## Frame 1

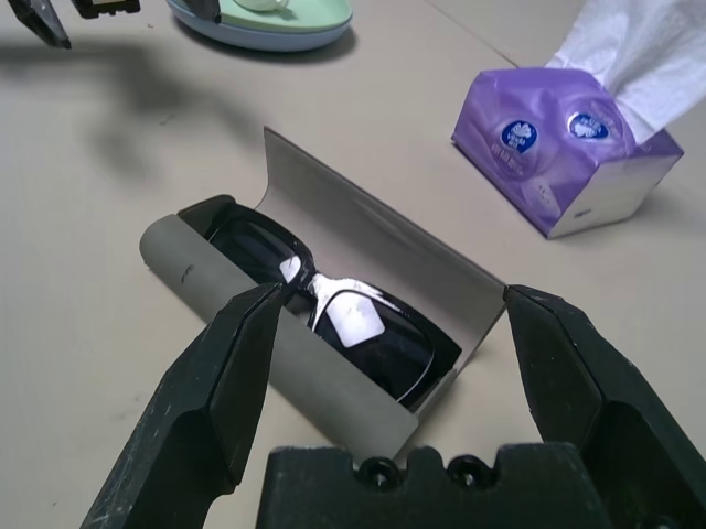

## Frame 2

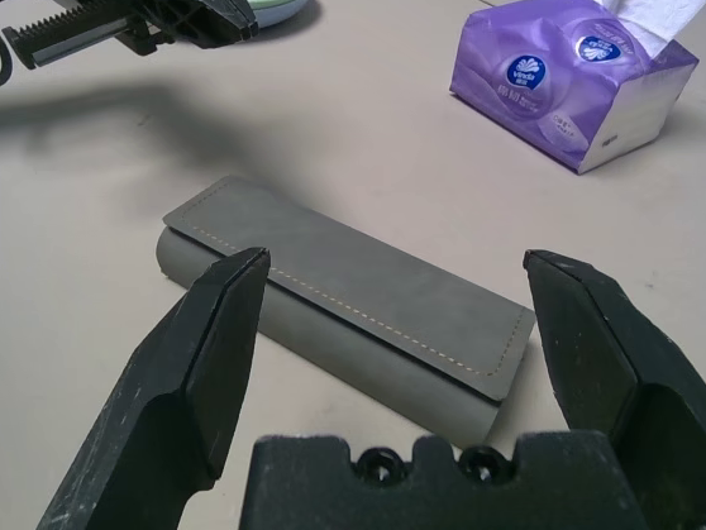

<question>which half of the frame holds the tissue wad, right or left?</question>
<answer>right</answer>
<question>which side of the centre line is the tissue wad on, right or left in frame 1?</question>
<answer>right</answer>
